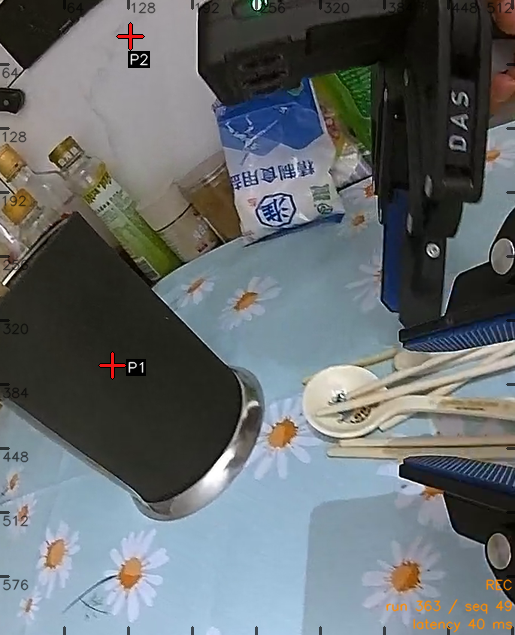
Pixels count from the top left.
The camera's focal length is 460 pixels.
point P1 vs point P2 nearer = Point P1.
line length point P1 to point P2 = 15.1 in.
